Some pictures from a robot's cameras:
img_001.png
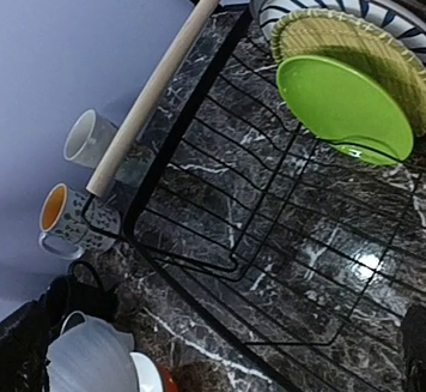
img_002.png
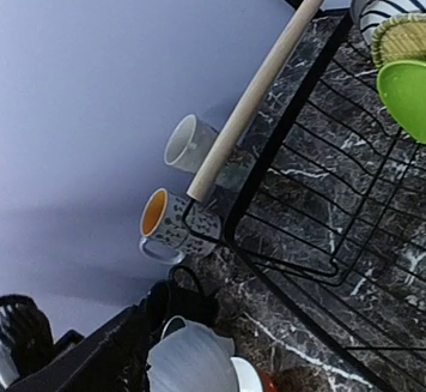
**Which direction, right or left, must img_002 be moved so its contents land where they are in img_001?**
Left.

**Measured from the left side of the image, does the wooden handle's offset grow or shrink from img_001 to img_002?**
Grow.

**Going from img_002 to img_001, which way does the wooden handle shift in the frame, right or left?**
Left.

